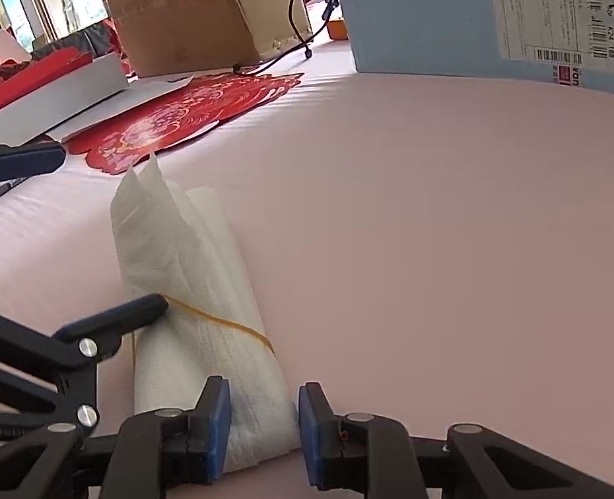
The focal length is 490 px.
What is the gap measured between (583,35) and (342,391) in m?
0.358

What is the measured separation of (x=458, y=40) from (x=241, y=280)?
35.4cm

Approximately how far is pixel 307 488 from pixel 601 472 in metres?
0.093

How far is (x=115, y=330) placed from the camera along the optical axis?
17.8cm

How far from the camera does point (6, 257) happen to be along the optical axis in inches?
14.11

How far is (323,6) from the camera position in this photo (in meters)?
0.950

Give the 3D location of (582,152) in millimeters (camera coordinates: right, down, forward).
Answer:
(176, -64, 276)

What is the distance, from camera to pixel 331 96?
1.566ft

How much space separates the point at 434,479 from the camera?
0.087 m

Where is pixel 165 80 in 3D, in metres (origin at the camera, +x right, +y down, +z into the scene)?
(-0.231, -0.284, 0.767)

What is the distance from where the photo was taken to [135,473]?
69 millimetres

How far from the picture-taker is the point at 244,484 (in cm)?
14.4

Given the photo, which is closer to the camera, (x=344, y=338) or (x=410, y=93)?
(x=344, y=338)

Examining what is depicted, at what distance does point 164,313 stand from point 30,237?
257mm

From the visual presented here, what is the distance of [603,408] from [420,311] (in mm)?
85

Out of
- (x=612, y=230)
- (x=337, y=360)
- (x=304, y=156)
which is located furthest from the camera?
(x=304, y=156)

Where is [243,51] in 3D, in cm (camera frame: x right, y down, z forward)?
(-9.3, -30.5, 71.1)

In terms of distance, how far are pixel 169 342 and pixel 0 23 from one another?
6.839m

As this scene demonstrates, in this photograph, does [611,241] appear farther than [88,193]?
No

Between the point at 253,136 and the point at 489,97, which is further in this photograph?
the point at 253,136

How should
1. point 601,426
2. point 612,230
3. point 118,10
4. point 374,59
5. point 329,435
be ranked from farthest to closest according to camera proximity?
point 118,10, point 374,59, point 612,230, point 601,426, point 329,435

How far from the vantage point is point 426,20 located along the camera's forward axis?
1.430ft

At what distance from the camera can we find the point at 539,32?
1.198 ft
